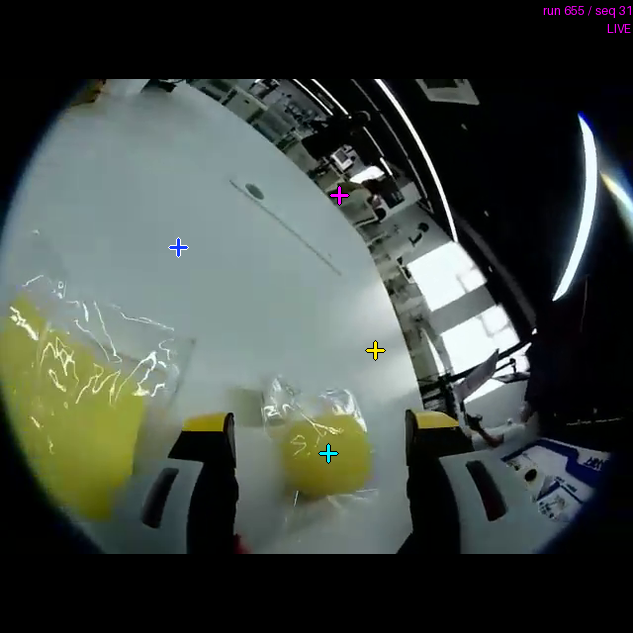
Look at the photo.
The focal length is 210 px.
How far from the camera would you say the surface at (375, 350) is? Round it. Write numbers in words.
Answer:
forty-two centimetres
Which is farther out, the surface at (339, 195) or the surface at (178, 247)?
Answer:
the surface at (339, 195)
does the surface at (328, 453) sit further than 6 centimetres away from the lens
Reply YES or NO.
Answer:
YES
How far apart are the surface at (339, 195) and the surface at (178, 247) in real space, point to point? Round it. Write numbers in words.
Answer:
two hundred forty centimetres
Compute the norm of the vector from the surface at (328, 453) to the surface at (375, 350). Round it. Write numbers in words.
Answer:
thirty-one centimetres
